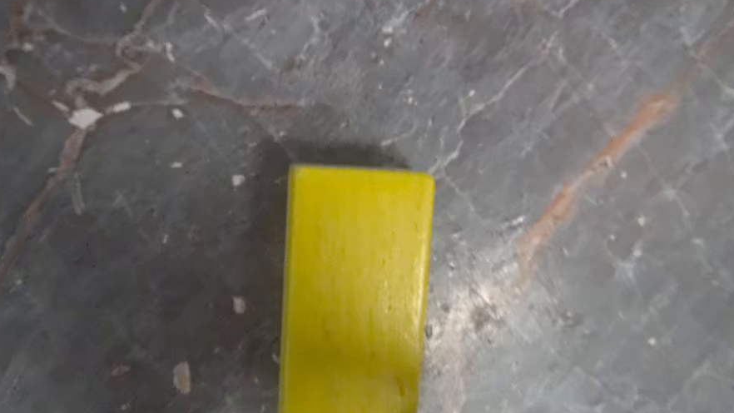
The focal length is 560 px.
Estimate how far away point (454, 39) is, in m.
0.124
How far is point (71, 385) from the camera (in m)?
0.115
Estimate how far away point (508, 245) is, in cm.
13.3
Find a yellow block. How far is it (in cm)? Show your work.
Position in the image: (359, 211)
Edges: (281, 389), (417, 396)
Size in pixels = √((417 − 281)² + (396 − 389)²) = 136 px
Actual size ≈ 2.8 cm
Distance = focal length × actual size / size in pixels = 560 × 2.8 / 136 = 11.5 cm
